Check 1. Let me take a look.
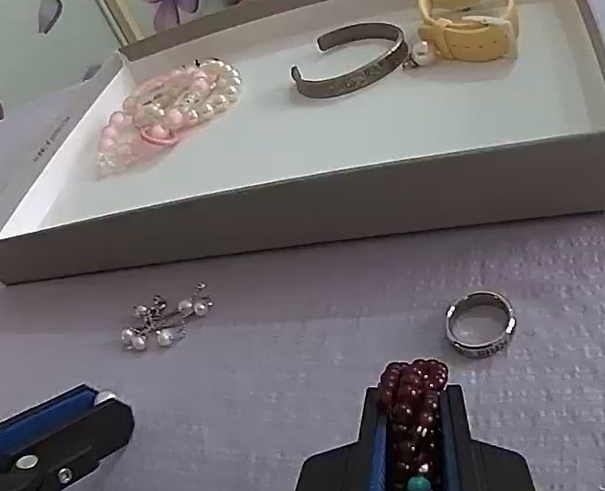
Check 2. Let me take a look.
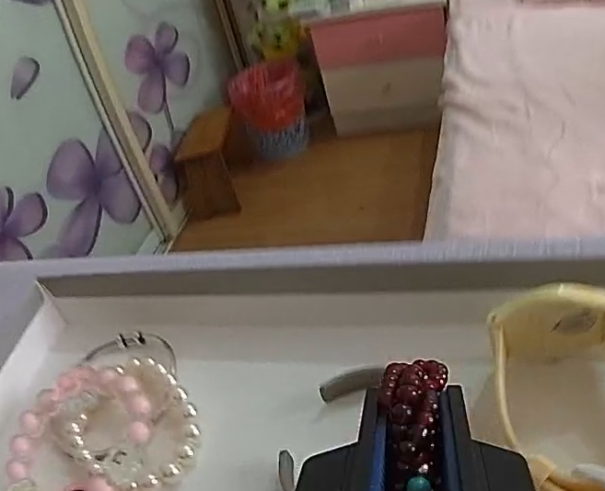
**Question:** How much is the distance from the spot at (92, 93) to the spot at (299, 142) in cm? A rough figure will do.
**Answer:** The direct distance between the spot at (92, 93) and the spot at (299, 142) works out to 75 cm.

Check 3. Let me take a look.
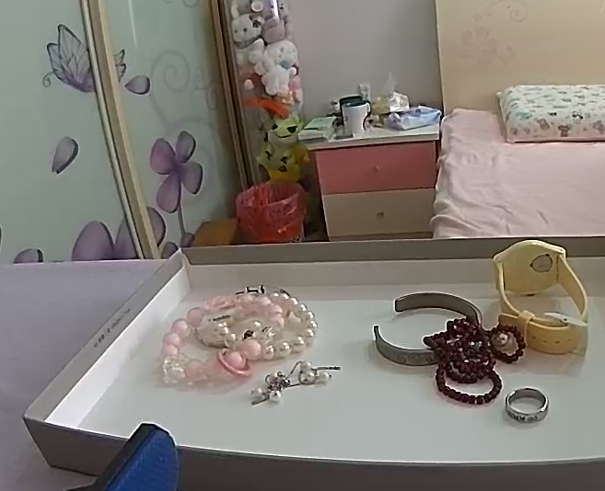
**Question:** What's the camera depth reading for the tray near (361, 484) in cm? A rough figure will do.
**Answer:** The depth of the tray near (361, 484) is 21 cm.

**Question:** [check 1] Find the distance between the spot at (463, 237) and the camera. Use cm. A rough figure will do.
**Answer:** The depth at the spot at (463, 237) is 19 cm.

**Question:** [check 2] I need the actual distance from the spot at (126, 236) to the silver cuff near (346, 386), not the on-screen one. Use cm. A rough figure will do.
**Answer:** Going straight from the spot at (126, 236) to the silver cuff near (346, 386) covers 149 cm.

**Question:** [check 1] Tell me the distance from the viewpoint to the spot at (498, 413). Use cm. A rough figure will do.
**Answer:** The estimated depth of the spot at (498, 413) from the camera is 14 cm.

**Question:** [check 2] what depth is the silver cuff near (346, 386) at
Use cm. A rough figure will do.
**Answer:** Relative to the camera, the silver cuff near (346, 386) sits at a depth of 21 cm.

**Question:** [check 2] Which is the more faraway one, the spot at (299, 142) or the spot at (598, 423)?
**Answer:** Looking at the spot at (299, 142) and the spot at (598, 423), the one further back is the spot at (299, 142).

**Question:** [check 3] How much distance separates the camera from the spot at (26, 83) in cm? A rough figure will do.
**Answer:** Along the camera's viewing axis, the spot at (26, 83) is 128 cm out.

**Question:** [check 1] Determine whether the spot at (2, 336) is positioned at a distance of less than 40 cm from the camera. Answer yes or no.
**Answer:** yes

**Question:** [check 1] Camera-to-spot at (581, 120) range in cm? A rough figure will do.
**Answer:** The distance between the lens and the spot at (581, 120) is 21 cm.

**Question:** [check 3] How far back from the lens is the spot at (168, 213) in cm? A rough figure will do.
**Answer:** The picture puts the spot at (168, 213) at a depth of 190 cm.

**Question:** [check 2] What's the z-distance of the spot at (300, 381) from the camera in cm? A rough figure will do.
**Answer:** From the lens, the spot at (300, 381) is about 23 cm away.

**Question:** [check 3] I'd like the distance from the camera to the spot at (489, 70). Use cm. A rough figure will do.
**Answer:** The spot at (489, 70) appears at a camera distance of 199 cm.

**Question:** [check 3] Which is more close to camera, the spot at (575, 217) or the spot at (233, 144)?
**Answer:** Of the spot at (233, 144) and the spot at (575, 217), the one nearer the lens is the spot at (575, 217).

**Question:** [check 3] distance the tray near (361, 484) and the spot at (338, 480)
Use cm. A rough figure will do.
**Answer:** Going straight from the tray near (361, 484) to the spot at (338, 480) covers 1 cm.

